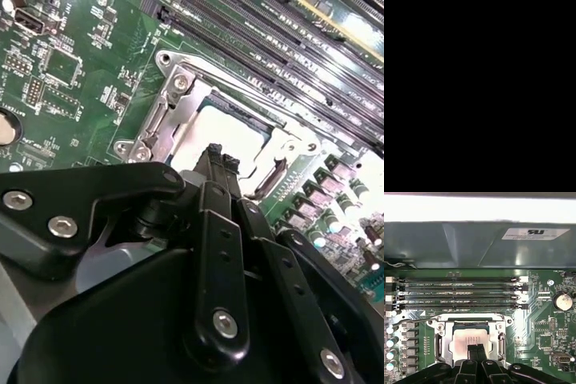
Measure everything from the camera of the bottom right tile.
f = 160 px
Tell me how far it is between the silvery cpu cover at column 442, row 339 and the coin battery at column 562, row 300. around 15.0 cm
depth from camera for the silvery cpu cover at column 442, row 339 around 18.3 cm
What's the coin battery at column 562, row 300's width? around 2.3 cm
